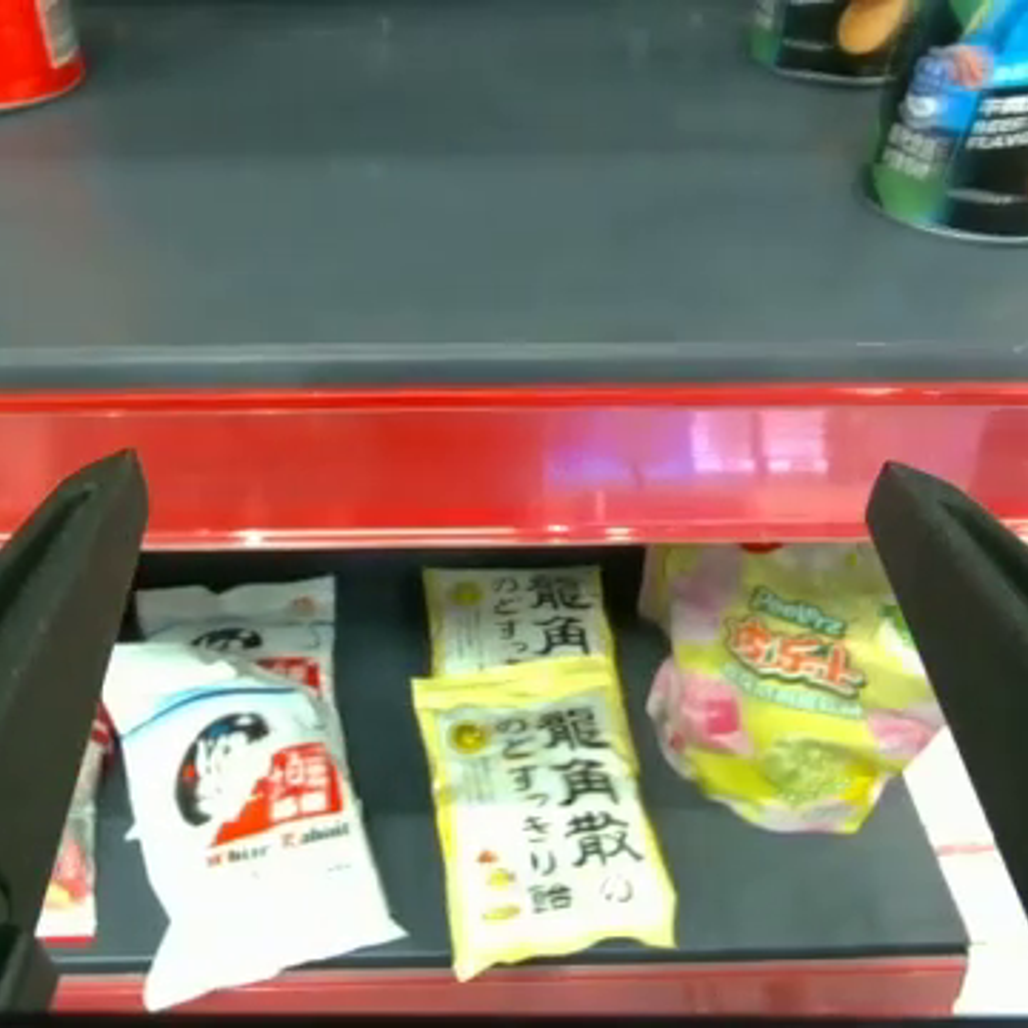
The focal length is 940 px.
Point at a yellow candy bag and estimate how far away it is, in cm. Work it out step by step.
Location: (555, 872)
Edge pixels: (521, 666), (568, 951)
Apparent size = √((568 − 521)² + (951 − 666)²) = 289 px
True size ≈ 17.2 cm
Depth = focal length × true size ÷ apparent size = 940 × 17.2 ÷ 289 = 55.9 cm
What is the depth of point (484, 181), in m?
0.295
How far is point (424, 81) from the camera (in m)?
0.357
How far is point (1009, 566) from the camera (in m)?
0.107
